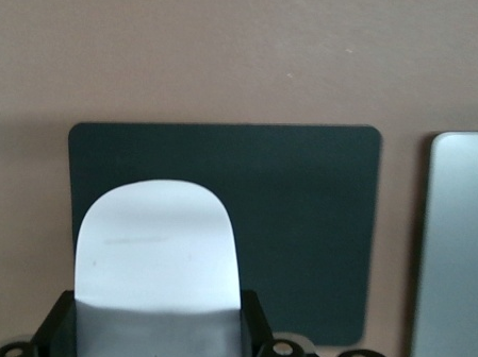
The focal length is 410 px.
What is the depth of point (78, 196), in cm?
27.8
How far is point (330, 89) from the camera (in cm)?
25.9
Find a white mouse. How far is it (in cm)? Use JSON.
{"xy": [155, 267], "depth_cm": 14.8}
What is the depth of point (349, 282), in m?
0.28
